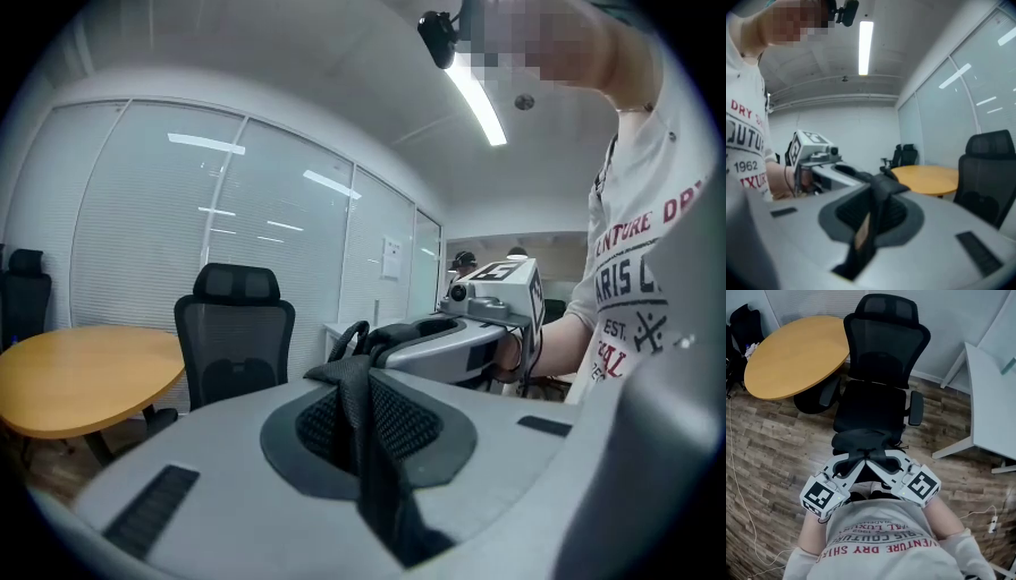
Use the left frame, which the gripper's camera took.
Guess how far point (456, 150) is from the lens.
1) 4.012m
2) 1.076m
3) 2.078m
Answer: 3)
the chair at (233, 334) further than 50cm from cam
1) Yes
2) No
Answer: 1)
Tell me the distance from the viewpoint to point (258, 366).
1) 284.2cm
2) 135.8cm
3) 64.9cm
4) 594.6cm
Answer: 3)
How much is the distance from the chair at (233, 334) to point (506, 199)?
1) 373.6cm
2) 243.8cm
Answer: 1)
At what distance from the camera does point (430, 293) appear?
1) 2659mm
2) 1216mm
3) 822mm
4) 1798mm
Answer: 1)
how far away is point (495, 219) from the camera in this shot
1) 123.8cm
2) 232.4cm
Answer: 2)
